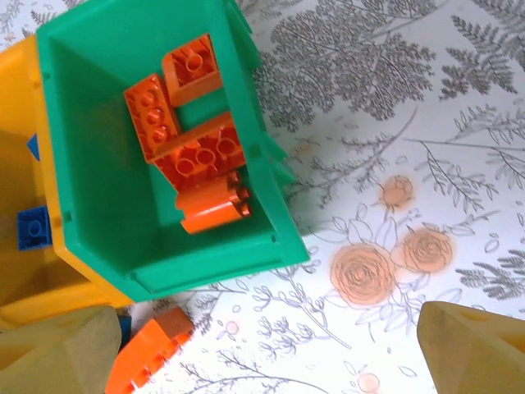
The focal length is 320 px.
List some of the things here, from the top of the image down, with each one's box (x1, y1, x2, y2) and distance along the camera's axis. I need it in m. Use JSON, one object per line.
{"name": "green plastic bin", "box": [37, 0, 308, 301], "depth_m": 0.204}
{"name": "orange toy brick", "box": [162, 34, 222, 108], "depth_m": 0.227}
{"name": "yellow plastic bin", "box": [0, 36, 132, 330], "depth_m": 0.259}
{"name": "orange toy brick", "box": [125, 74, 181, 163], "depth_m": 0.237}
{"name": "orange toy brick", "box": [154, 112, 246, 191], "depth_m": 0.211}
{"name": "blue toy brick", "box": [27, 134, 40, 161], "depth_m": 0.250}
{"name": "orange toy brick", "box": [176, 172, 251, 234], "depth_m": 0.198}
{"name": "blue toy brick", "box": [17, 206, 52, 251], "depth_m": 0.255}
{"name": "orange toy brick", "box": [105, 307, 194, 394], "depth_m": 0.205}

